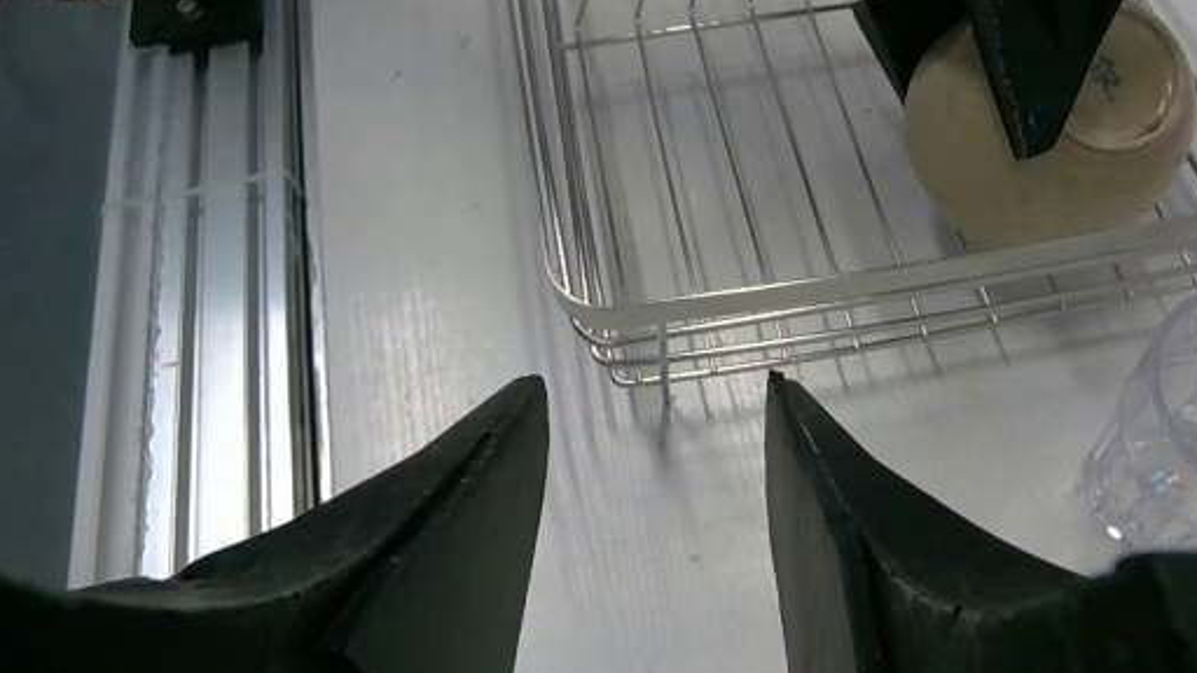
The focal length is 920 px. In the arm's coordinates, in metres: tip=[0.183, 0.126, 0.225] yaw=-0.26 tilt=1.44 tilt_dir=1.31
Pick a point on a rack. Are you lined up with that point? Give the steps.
Rack: at (742, 223)
Where the gripper would land, going straight down: (688, 660)
Gap right in the picture ≈ 0.024 m
Gap up in the picture ≈ 0.196 m
Picture right, in the arm's axes = (cos(yaw), sin(yaw)) = (cos(-0.26), sin(-0.26)) = (0.966, -0.257)
Picture up, in the arm's axes = (-sin(yaw), cos(yaw)) = (0.257, 0.966)
Move = gap right × picture right + gap up × picture up = 0.024 × (0.966, -0.257) + 0.196 × (0.257, 0.966) = (0.074, 0.183) m
Target = tip + move = (0.183, 0.126) + (0.074, 0.183) = (0.257, 0.309) m
Length of the move = √(0.074² + 0.183²) = 0.197 m
Lined up (within 0.02 m)? 0.197 ≥ 0.02, so no
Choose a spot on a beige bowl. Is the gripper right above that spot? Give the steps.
Beige bowl: at (1121, 153)
Where the gripper would land, going straight down: (688, 660)
Gap right in the picture ≈ 0.168 m
Gap up in the picture ≈ 0.170 m
Picture right, in the arm's axes = (cos(yaw), sin(yaw)) = (cos(-0.26), sin(-0.26)) = (0.966, -0.257)
Picture up, in the arm's axes = (-sin(yaw), cos(yaw)) = (0.257, 0.966)
Move = gap right × picture right + gap up × picture up = 0.168 × (0.966, -0.257) + 0.170 × (0.257, 0.966) = (0.206, 0.121) m
Target = tip + move = (0.183, 0.126) + (0.206, 0.121) = (0.389, 0.247) m
Length of the move = √(0.206² + 0.121²) = 0.239 m
Lined up (within 0.02 m)? 0.239 ≥ 0.02, so no
